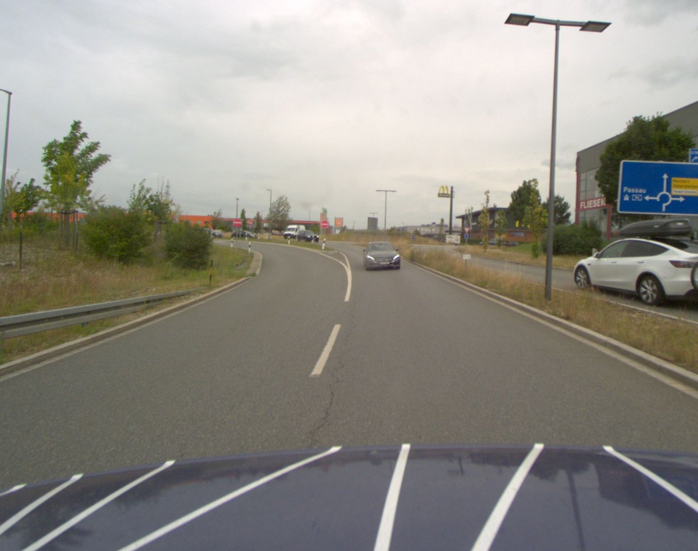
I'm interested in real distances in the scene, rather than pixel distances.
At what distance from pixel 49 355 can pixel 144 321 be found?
272cm

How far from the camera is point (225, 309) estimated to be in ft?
36.0

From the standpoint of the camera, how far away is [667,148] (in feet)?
73.1

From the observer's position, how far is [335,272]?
2102cm

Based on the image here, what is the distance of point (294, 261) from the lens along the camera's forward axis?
2965 cm

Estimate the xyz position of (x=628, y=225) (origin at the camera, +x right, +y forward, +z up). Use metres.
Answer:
(27.18, 34.27, 4.74)

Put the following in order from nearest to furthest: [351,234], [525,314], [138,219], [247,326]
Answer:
[525,314], [247,326], [138,219], [351,234]

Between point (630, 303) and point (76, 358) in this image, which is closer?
point (76, 358)

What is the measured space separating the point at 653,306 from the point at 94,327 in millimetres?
12187

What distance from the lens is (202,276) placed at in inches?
766

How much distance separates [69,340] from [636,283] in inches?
460

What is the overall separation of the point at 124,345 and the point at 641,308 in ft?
35.8

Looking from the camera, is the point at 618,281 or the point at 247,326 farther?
the point at 618,281

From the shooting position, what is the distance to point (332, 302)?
11.5m

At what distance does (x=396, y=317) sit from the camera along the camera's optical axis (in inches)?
341

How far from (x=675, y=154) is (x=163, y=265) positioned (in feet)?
101

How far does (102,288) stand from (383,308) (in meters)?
9.19

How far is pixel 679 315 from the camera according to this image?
7.28 meters

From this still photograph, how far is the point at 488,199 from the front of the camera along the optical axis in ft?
118

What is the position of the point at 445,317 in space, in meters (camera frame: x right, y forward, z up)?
(2.15, 8.34, -0.89)

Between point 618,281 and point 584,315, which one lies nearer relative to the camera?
point 584,315

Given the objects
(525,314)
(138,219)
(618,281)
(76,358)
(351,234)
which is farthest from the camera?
(351,234)

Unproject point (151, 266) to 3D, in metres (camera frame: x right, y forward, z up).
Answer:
(-8.93, 19.94, 0.51)
